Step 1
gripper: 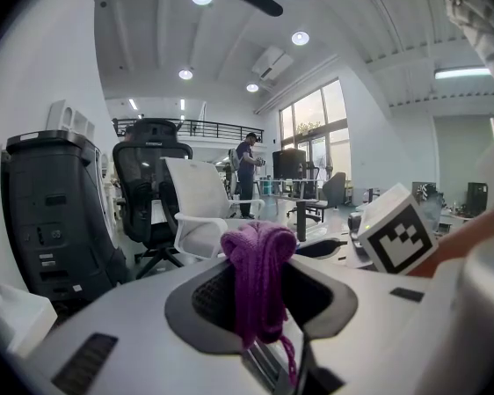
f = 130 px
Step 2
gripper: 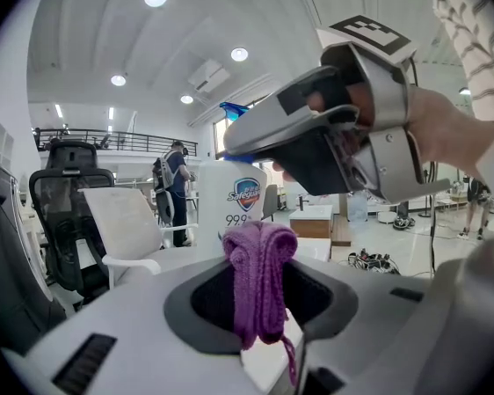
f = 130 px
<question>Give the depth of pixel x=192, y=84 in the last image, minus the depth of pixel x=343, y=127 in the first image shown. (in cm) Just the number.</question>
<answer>85</answer>
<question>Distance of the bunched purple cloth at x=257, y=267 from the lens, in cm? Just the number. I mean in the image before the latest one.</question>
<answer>8</answer>
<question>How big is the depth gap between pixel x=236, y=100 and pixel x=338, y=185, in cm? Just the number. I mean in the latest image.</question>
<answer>445</answer>
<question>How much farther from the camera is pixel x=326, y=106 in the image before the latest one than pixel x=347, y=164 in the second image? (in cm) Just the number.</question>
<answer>352</answer>
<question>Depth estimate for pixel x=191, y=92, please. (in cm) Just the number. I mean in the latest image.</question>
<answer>451</answer>
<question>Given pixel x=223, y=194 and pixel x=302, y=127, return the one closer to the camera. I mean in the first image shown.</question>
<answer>pixel x=223, y=194</answer>
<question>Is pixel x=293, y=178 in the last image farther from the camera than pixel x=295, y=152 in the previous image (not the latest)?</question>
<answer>nope</answer>
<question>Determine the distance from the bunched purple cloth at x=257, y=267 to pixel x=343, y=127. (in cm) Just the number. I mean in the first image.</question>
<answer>498</answer>
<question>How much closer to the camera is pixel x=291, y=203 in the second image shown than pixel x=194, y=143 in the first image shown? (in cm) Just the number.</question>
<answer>79</answer>
